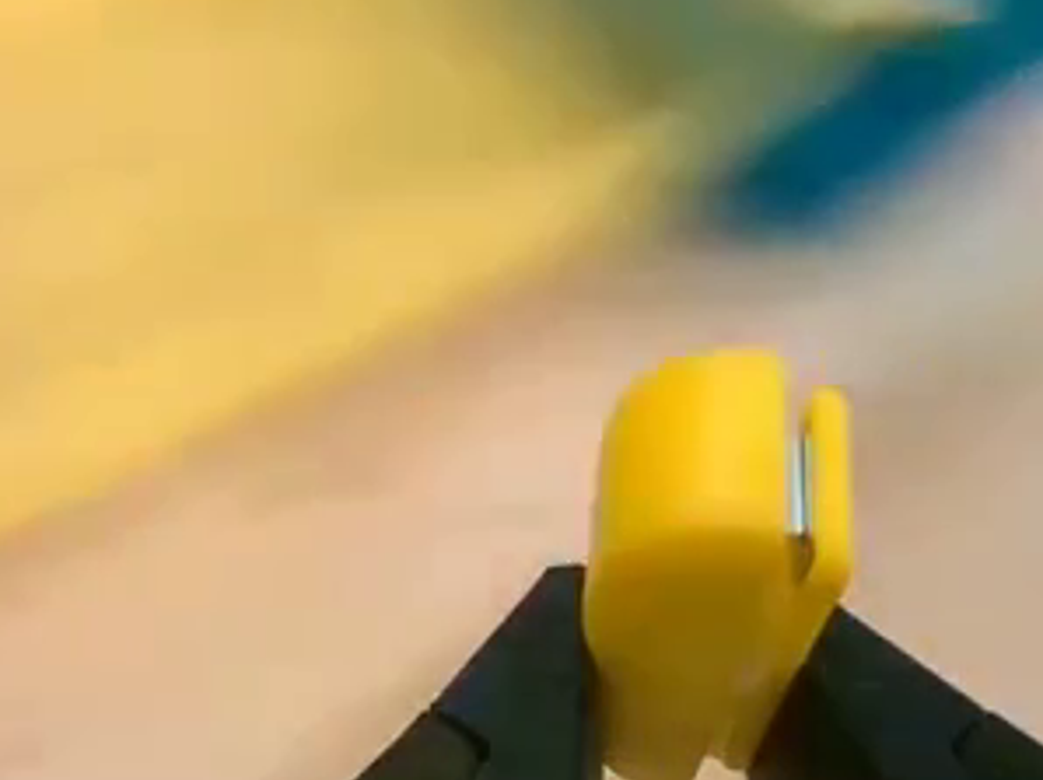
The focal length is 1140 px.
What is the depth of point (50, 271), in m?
0.256
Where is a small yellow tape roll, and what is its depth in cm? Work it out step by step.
Position in the image: (712, 557)
Edges: (586, 571), (852, 571)
Apparent span = 852 − 586 = 266 px
Real span ≈ 1.9 cm
Distance = focal length × real span / apparent span = 1140 × 1.9 / 266 = 8.1 cm
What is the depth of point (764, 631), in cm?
8.1
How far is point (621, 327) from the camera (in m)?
0.332
